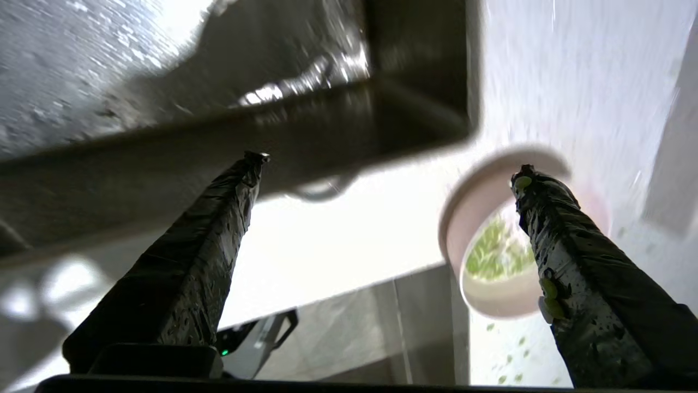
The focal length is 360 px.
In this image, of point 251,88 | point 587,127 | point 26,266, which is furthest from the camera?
point 251,88

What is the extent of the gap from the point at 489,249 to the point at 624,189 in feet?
0.43

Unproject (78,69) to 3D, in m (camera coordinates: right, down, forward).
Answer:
(-0.291, -0.141, 0.373)

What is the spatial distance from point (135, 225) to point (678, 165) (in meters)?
0.41

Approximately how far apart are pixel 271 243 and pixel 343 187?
0.07m

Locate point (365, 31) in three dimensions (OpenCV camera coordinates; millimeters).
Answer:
(15, -194, 405)

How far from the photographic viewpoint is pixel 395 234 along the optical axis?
11.63 inches

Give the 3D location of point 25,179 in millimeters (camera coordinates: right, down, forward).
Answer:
(-336, -23, 360)

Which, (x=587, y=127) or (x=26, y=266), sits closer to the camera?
(x=26, y=266)

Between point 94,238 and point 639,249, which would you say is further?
point 639,249

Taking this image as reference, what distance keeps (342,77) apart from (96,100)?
0.910 ft

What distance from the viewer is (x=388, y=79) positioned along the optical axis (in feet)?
1.31

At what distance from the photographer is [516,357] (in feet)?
1.43

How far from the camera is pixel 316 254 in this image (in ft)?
0.92

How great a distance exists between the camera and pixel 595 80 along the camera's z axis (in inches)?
11.33

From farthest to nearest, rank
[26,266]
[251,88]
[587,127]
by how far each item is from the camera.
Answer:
[251,88]
[587,127]
[26,266]

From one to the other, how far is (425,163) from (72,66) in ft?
1.25

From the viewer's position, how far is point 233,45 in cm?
39.0

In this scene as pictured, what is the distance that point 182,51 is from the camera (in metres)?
0.38

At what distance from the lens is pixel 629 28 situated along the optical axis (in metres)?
0.26

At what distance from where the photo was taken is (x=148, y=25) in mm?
366

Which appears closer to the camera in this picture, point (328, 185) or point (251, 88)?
point (328, 185)

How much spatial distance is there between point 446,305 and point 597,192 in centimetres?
18.5
